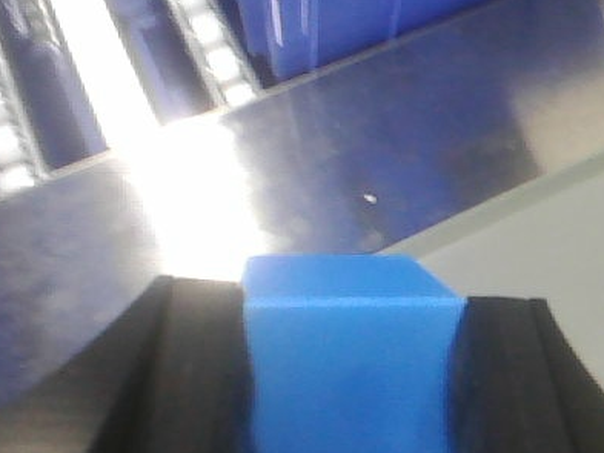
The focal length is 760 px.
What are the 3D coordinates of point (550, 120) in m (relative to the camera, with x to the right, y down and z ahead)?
(0.170, -0.072, 0.511)

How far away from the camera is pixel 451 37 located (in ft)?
1.798

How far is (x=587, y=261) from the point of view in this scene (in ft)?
1.506

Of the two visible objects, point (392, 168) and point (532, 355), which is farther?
point (392, 168)

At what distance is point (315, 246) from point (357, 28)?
0.155 meters

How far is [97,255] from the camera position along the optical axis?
1.569 feet

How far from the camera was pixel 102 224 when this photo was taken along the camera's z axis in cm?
48.7

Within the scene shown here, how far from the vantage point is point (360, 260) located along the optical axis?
0.478ft

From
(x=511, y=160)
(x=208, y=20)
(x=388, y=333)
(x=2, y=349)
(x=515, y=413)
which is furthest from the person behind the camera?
(x=208, y=20)

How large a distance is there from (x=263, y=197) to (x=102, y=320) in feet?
0.403

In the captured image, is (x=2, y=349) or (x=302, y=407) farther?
(x=2, y=349)

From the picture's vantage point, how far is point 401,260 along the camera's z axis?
14.7 cm

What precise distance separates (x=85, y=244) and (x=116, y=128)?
89 mm

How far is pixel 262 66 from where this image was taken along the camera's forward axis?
560 mm

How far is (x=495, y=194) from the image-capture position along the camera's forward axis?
1.599 feet

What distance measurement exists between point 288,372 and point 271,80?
46.0 cm

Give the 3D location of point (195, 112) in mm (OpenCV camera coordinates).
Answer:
(-79, -85, 570)

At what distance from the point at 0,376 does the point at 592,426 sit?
0.414m

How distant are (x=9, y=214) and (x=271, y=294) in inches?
16.48

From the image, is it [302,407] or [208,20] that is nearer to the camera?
[302,407]

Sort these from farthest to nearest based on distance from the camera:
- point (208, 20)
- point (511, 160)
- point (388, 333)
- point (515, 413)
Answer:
point (208, 20) → point (511, 160) → point (388, 333) → point (515, 413)

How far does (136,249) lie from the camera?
479mm

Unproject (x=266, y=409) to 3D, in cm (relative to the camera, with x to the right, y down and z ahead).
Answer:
(-0.5, 2.8, 11.8)
